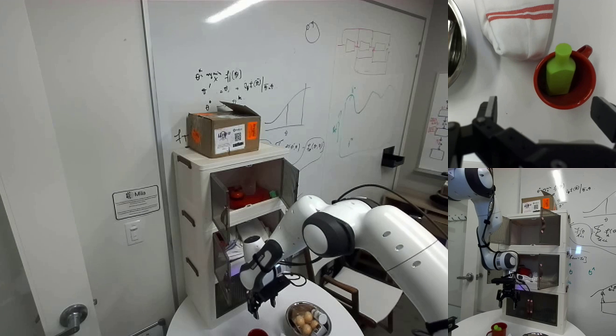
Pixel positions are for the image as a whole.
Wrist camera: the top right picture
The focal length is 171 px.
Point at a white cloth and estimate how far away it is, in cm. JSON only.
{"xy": [518, 37], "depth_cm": 28.2}
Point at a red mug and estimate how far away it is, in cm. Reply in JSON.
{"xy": [582, 91], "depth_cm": 27.3}
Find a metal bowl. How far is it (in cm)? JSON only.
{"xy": [464, 50], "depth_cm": 28.3}
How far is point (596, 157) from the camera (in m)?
0.087
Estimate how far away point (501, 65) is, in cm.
34.4
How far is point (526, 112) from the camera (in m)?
0.355
